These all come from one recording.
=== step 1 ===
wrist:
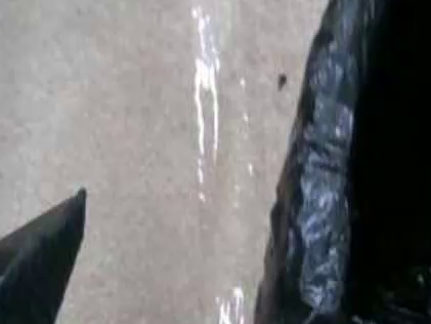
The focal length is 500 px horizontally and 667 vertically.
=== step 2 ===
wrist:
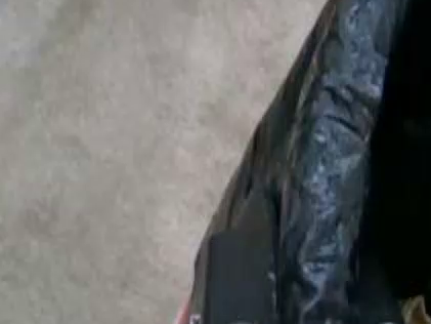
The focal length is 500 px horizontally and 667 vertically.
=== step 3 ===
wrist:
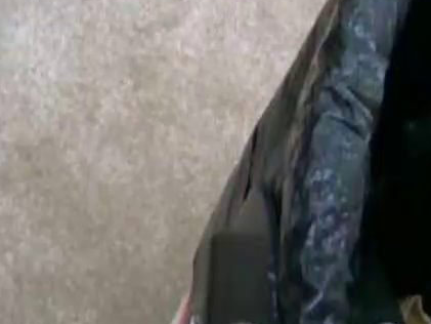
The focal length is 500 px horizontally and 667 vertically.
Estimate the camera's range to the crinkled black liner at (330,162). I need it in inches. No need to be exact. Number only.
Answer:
4
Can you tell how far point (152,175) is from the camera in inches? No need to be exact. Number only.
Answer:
18
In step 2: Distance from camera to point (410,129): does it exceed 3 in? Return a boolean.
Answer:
true
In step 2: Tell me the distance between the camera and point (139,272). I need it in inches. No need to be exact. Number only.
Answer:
20
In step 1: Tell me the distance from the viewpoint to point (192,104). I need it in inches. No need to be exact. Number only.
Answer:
16
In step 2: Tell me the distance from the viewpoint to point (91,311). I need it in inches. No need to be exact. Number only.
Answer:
19
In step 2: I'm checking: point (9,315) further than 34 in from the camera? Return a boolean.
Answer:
false
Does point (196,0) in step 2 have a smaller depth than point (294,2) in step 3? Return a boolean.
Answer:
false
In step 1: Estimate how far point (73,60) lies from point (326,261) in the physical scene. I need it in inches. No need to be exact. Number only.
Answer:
14
